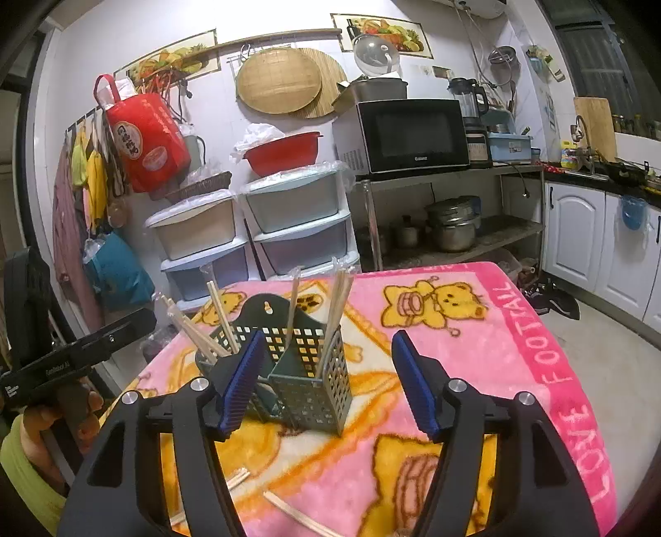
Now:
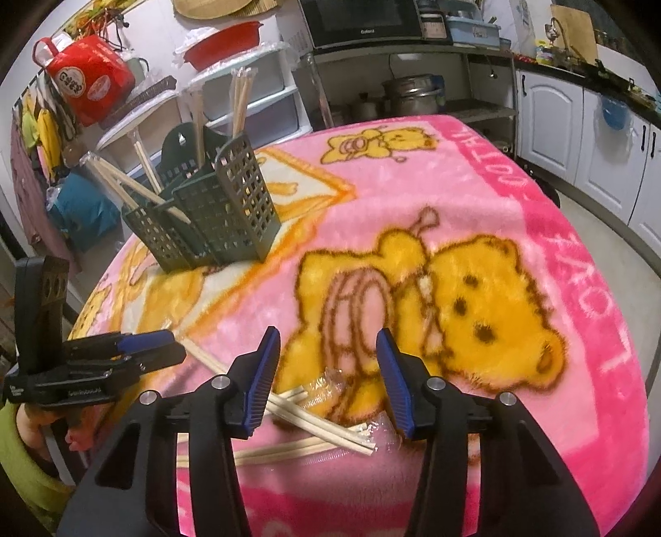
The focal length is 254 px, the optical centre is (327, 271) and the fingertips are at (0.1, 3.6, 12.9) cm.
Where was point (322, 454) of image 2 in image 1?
out of view
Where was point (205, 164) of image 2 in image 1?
[292, 342]
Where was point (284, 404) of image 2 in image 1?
out of view
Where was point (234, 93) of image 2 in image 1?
[333, 285]
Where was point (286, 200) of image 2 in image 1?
[354, 369]
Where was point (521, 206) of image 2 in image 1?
[550, 392]
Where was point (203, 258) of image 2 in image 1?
[279, 419]
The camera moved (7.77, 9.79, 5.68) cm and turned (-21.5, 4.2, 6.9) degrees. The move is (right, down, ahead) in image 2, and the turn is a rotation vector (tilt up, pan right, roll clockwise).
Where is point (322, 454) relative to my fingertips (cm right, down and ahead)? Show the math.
In image 1: out of view, so can't triangulate
Estimated depth ≈ 11.8 cm
Right of the camera ≈ -0.3 cm
Down from the camera ≈ 10.4 cm
Offset = (right, down, depth) - fingertips = (-0.3, 10.4, 11.8) - (0.1, 3.6, 12.9) = (-0.4, 6.8, -1.1) cm
If I closed now, would that point be between the fingertips? no
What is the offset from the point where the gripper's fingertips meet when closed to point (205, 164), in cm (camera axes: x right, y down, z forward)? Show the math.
In image 1: (292, 342)
Lens distortion: too large to triangulate
Estimated depth ≈ 24.4 cm
Right of the camera ≈ -13.7 cm
Down from the camera ≈ -12.1 cm
Offset = (right, down, depth) - fingertips = (-13.7, -12.1, 24.4) - (0.1, 3.6, 12.9) = (-13.8, -15.7, 11.5) cm
If I closed now, would that point be between the fingertips? no
